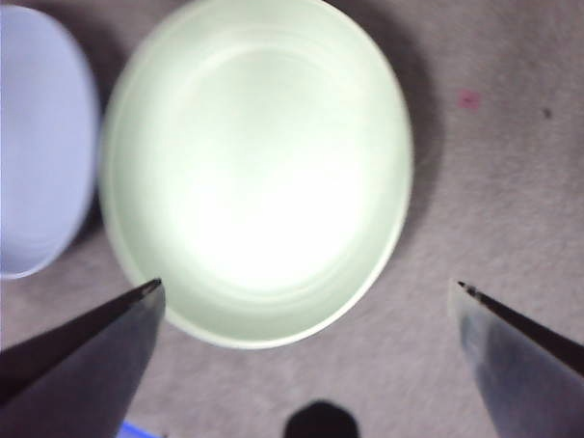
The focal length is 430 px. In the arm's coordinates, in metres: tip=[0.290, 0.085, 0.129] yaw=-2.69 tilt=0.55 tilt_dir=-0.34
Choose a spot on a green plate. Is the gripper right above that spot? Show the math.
Green plate: at (255, 184)
Going straight down, the gripper lands at: (387, 261)
Gap right in the picture ≈ -0.088 m
Gap up in the picture ≈ 0.041 m
Picture right, in the arm's axes = (cos(yaw), sin(yaw)) = (cos(-2.69), sin(-2.69)) = (-0.900, -0.436)
Picture up, in the arm's axes = (-sin(yaw), cos(yaw)) = (0.436, -0.900)
Move = gap right * picture right + gap up * picture up = -0.088 * (-0.900, -0.436) + 0.041 * (0.436, -0.900) = (0.097, 0.001) m
Target = tip + move = (0.290, 0.085) + (0.097, 0.001) = (0.387, 0.086) m
Distance to move = sqrt(0.097^2 + 0.001^2) = 0.097 m
Lined up (within 0.02 m)? 0.097 >= 0.02, so no
